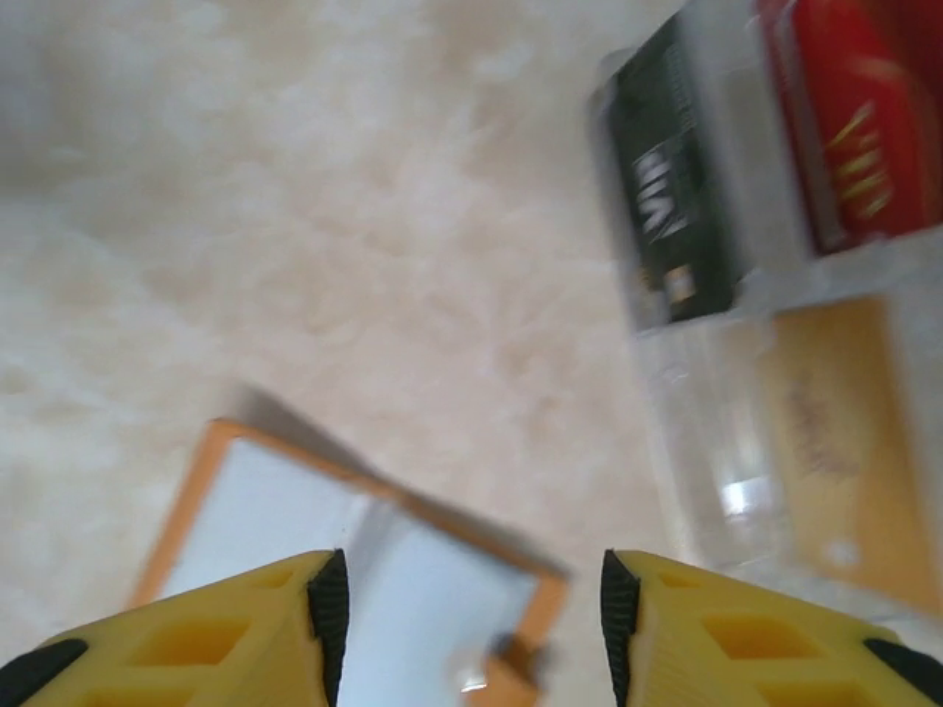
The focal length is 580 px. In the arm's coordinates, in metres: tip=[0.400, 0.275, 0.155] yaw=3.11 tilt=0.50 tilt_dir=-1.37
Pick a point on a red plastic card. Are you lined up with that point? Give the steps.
Red plastic card: at (856, 118)
Spot straight below the gripper: (517, 459)
Error right in the picture ~ 0.098 m
Error up in the picture ~ 0.103 m
Picture right, in the arm's axes = (cos(yaw), sin(yaw)) = (cos(3.11), sin(3.11)) = (-1.000, 0.032)
Picture up, in the arm's axes = (-sin(yaw), cos(yaw)) = (-0.032, -1.000)
Move = error right * picture right + error up * picture up = 0.098 * (-1.000, 0.032) + 0.103 * (-0.032, -1.000) = (-0.101, -0.100) m
New position = tip + move = (0.400, 0.275) + (-0.101, -0.100) = (0.299, 0.175) m
Length of the move = sqrt((-0.101)**2 + (-0.100)**2) = 0.142 m
Lined up (within 0.02 m)? 0.142 >= 0.02, so no
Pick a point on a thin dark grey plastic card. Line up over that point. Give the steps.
Thin dark grey plastic card: at (672, 192)
Spot straight below the gripper: (517, 459)
Error right in the picture ~ 0.054 m
Error up in the picture ~ 0.095 m
Picture right, in the arm's axes = (cos(yaw), sin(yaw)) = (cos(3.11), sin(3.11)) = (-1.000, 0.032)
Picture up, in the arm's axes = (-sin(yaw), cos(yaw)) = (-0.032, -1.000)
Move = error right * picture right + error up * picture up = 0.054 * (-1.000, 0.032) + 0.095 * (-0.032, -1.000) = (-0.057, -0.093) m
New position = tip + move = (0.400, 0.275) + (-0.057, -0.093) = (0.343, 0.182) m
Length of the move = sqrt((-0.057)**2 + (-0.093)**2) = 0.109 m
Lined up to begin with (within 0.02 m)? 0.109 >= 0.02, so no
